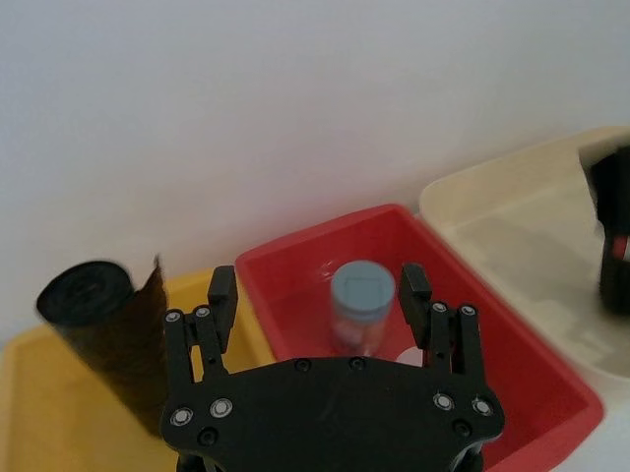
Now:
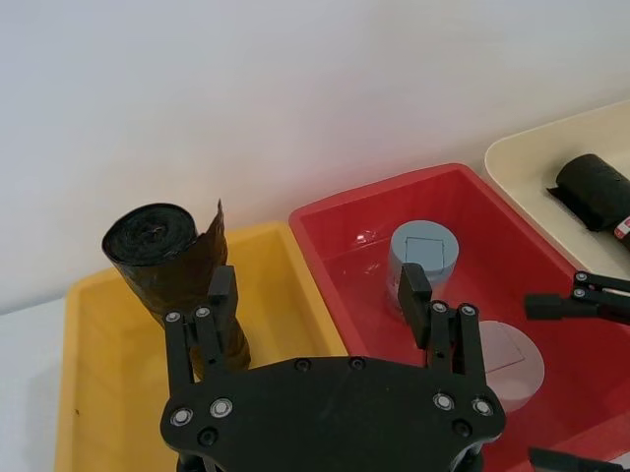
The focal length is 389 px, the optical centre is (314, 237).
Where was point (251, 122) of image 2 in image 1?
[193, 174]
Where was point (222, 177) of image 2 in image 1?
[165, 226]
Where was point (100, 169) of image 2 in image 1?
[37, 222]
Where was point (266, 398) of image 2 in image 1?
on the gripper
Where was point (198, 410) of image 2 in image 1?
on the gripper
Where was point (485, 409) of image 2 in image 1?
on the gripper
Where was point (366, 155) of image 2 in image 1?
[306, 201]
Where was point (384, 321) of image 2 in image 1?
hidden
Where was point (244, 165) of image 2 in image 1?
[187, 214]
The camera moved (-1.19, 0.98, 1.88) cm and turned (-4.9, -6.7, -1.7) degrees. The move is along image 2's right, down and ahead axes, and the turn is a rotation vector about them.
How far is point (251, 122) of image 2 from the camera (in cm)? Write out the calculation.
Same point in image 1: (193, 174)
Lens distortion: small
Without the rotation = (193, 174) rotated by (4.9, 6.7, 1.7) degrees = (242, 139)
Shift in y = 139 − 122 = 17 px
Pixels from centre = 139 − 237 = -98 px
Depth = (focal length × move down − pixels from centre × move ahead) ÷ shift = (389 × 0.98 − (-98) × 1.88) ÷ 17 = (381.22 − (-184.24)) ÷ 17 = 565.46 ÷ 17 = 33.3 cm
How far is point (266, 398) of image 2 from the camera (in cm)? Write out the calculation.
Same point in image 1: it moves with the camera, so can't triangulate
Estimated depth ≈ 10.3 cm
